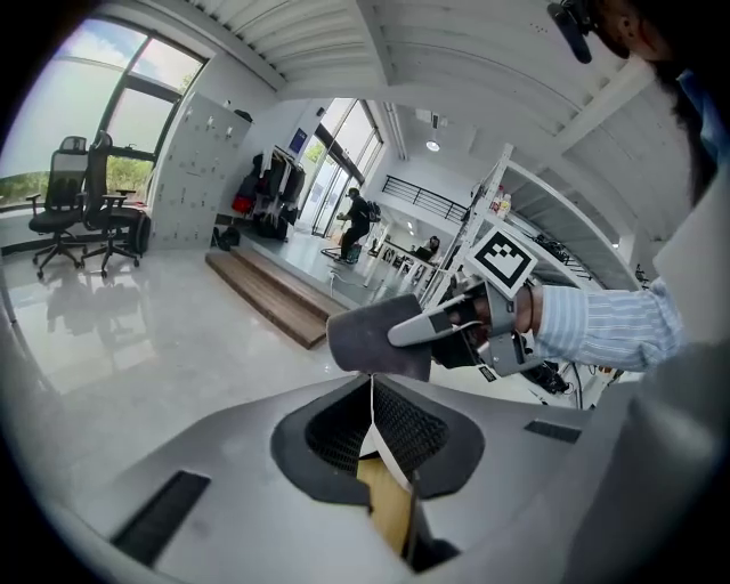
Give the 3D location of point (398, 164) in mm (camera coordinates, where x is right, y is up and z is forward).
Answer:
(1242, 5303, 6237)

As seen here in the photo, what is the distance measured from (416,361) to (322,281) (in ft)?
6.263

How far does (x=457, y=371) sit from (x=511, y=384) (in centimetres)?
16.4

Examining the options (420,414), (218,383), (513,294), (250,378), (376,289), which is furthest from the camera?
(376,289)

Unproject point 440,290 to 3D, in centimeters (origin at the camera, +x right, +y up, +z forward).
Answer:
(45.3, 0.4, 104.2)

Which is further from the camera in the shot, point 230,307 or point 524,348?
point 230,307

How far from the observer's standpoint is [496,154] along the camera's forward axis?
4.510m

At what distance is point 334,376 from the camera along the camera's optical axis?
1201 millimetres

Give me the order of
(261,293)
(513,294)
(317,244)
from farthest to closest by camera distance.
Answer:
(317,244), (261,293), (513,294)

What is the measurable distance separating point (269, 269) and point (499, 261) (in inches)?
84.25

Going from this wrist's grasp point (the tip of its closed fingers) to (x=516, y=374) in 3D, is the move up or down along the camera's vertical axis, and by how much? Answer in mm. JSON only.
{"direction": "down", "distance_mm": 177}

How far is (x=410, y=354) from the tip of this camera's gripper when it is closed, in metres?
0.102

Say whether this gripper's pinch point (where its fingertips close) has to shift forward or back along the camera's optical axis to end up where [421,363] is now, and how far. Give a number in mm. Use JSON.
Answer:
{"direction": "forward", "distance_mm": 89}

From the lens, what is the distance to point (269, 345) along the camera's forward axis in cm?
117.8

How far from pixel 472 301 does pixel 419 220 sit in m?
7.206

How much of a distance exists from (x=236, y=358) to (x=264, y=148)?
3062 millimetres

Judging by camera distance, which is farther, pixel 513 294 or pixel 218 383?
pixel 218 383

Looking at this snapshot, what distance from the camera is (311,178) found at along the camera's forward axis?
12.492 ft

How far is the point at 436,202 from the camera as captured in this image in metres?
6.144

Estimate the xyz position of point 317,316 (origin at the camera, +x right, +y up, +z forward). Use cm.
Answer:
(-50.1, -25.0, 163.4)

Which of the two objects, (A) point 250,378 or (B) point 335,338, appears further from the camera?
(A) point 250,378

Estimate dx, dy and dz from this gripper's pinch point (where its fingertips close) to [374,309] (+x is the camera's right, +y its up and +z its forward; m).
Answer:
(-0.001, 0.029, 0.110)

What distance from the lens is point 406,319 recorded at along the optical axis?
213 millimetres

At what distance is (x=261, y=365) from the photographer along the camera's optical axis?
98.8 centimetres

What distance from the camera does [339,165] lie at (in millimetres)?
4379

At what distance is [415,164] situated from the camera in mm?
6007

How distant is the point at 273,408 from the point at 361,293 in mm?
2179
